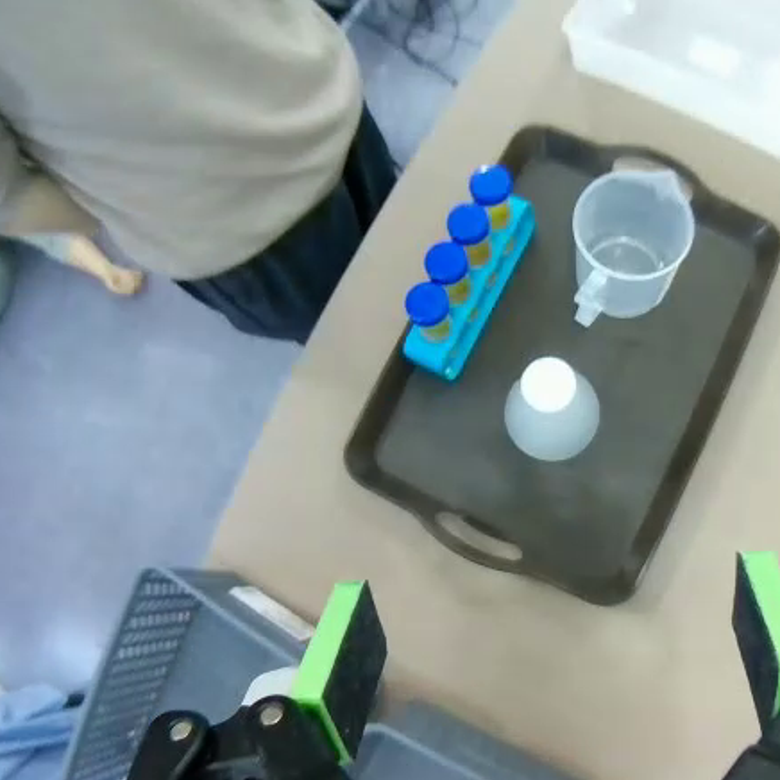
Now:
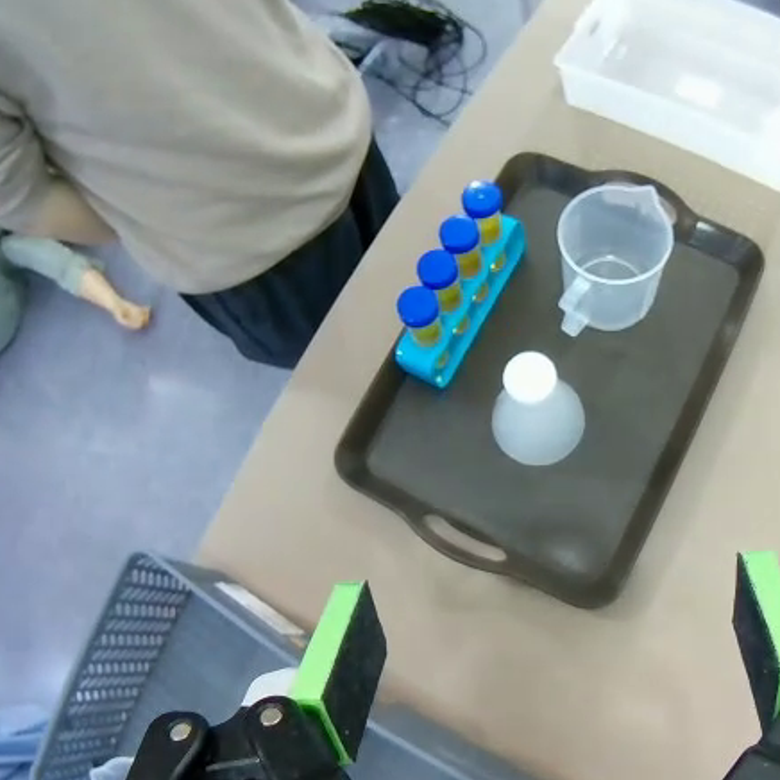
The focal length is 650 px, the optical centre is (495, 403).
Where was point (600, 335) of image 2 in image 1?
[613, 322]
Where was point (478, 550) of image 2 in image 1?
[494, 548]
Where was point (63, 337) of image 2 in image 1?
[54, 307]
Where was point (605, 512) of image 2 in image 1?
[621, 506]
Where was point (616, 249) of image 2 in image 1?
[630, 231]
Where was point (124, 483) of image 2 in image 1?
[123, 453]
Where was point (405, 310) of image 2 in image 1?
[413, 308]
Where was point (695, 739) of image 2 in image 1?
[709, 728]
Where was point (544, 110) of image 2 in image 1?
[550, 75]
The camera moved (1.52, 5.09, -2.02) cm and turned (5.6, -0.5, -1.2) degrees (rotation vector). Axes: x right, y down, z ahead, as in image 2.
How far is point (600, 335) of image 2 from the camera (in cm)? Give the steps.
In image 1: (613, 322)
Lens distortion: small
With the camera's turn undone = (613, 322) rotated by (-5.6, 0.5, 1.2) degrees = (619, 388)
Parallax in y = 388 - 335 = 53 px
Pixels from centre = 388 - 403 = -15 px
Depth = (focal length · move down - pixels from centre · move ahead) / parallax = (650 · 5.09 - (-15) · (-2.02)) / 53 = (3308.5 - 30.3) / 53 = 3278.2 / 53 = 61.9 cm
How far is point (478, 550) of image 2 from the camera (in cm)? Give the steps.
In image 1: (494, 548)
Lens distortion: small
With the camera's turn undone = (494, 548) rotated by (-5.6, 0.5, 1.2) degrees = (496, 616)
Parallax in y = 616 - 550 = 66 px
Pixels from centre = 616 - 403 = 213 px
Depth = (focal length · move down - pixels from centre · move ahead) / parallax = (650 · 5.09 - 213 · (-2.02)) / 66 = (3308.5 - (-430.26)) / 66 = 3738.76 / 66 = 56.6 cm
